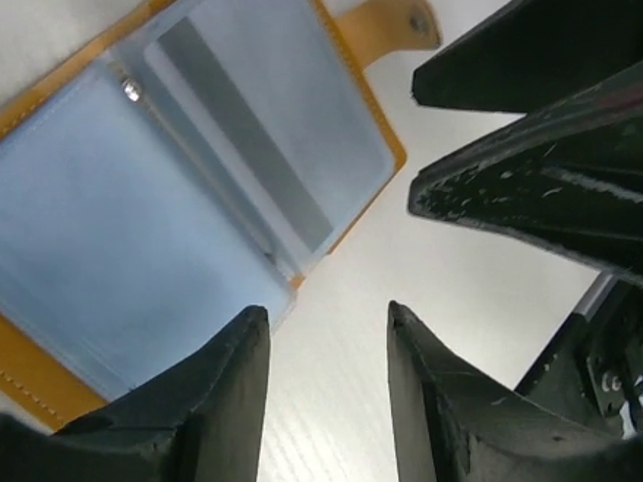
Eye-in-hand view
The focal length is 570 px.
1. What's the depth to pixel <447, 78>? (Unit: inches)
7.4
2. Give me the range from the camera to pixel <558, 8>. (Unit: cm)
16.6
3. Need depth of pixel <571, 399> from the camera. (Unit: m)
0.354
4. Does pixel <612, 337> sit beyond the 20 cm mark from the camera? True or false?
true
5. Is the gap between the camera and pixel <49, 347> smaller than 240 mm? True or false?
true
